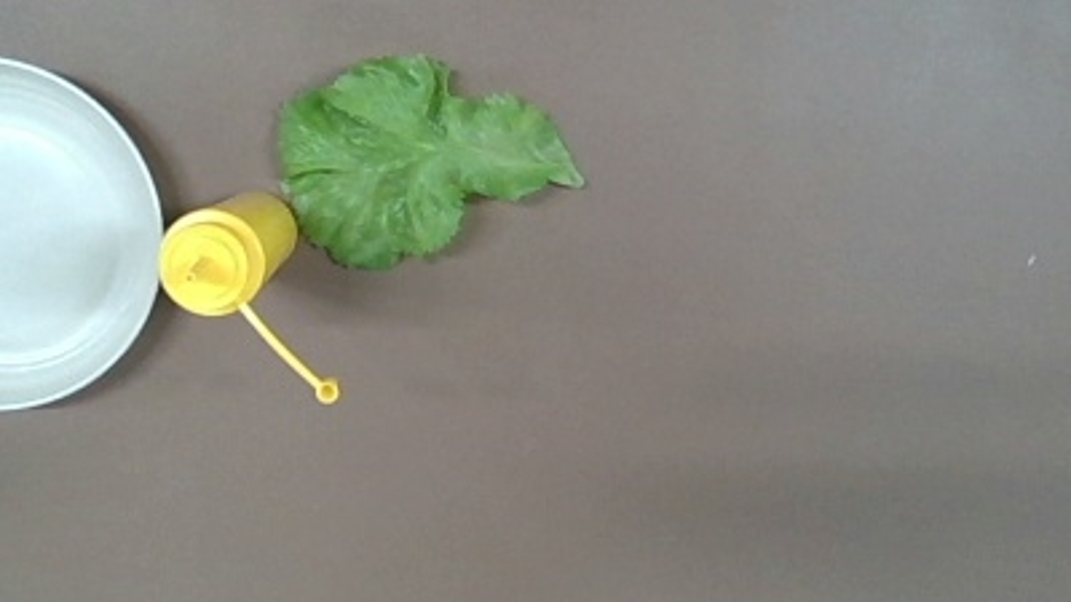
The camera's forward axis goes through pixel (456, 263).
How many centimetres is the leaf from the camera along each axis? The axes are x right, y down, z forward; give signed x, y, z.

(-4.2, -6.3, 58.3)

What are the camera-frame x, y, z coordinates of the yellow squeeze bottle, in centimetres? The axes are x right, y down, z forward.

(-10.2, -0.5, 45.0)

